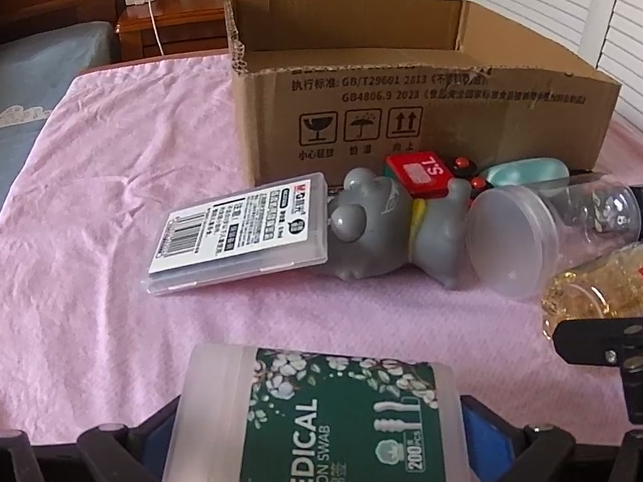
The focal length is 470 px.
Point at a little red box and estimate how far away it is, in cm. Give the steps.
Position in the image: (421, 173)
Edges: (388, 175), (451, 175)
Apparent size = 451 - 388 = 63 px
Real size ≈ 3.4 cm
Depth = focal length * real size / apparent size = 470 * 3.4 / 63 = 25.4 cm
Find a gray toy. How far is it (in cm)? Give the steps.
Position in the image: (379, 230)
Edges: (329, 221), (464, 236)
Apparent size = sqrt((464 - 329)^2 + (236 - 221)^2) = 136 px
Real size ≈ 5.8 cm
Depth = focal length * real size / apparent size = 470 * 5.8 / 136 = 20.0 cm
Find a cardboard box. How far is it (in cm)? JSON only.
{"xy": [344, 82], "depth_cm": 21.5}
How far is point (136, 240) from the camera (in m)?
0.233
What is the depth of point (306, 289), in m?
0.215
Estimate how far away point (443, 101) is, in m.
0.235
